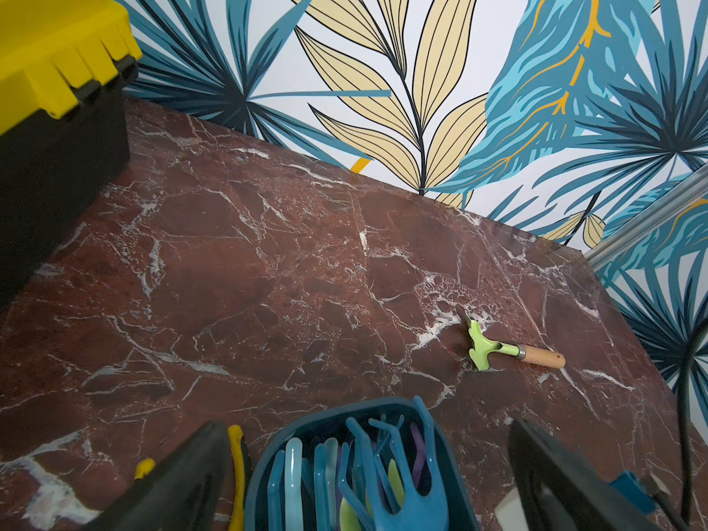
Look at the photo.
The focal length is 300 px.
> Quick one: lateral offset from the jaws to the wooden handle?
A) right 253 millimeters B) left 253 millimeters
A
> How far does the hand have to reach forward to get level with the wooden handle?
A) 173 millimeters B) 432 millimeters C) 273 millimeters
C
